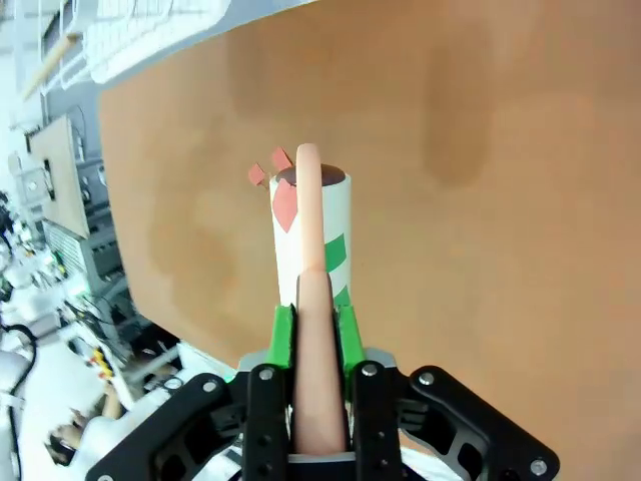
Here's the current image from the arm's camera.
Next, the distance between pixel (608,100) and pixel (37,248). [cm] About 366.9 cm
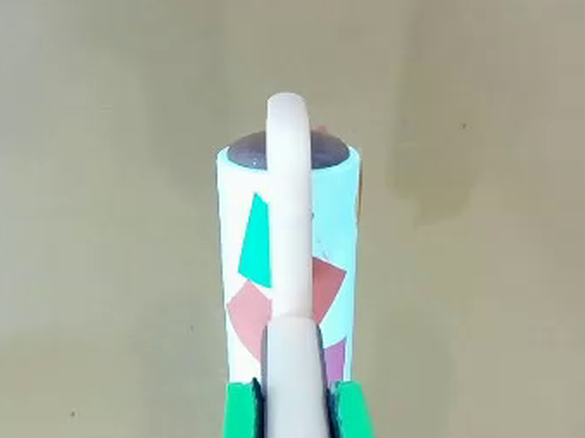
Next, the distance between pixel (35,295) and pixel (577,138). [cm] About 40.6 cm
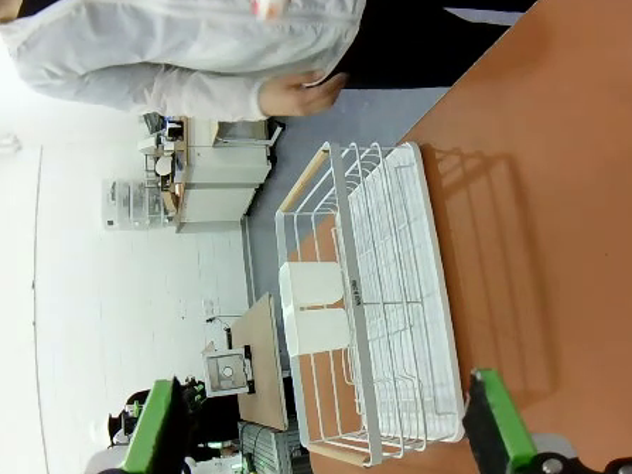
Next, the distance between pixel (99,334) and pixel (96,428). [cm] About 88.9 cm
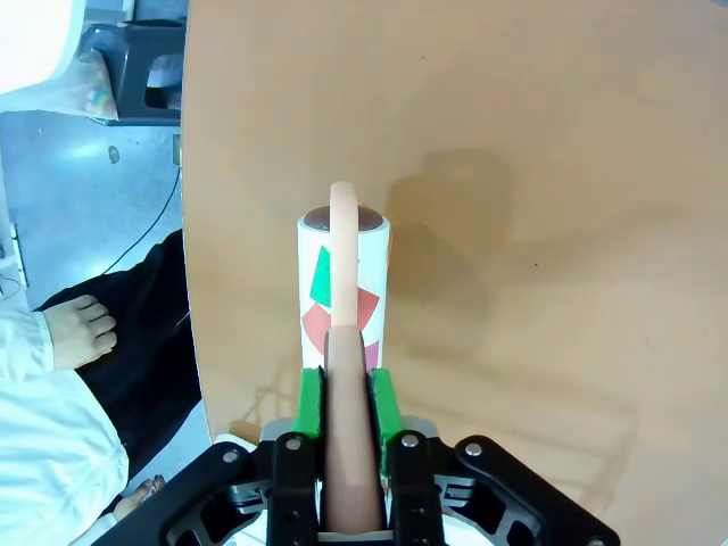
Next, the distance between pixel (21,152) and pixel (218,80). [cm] About 240.3 cm
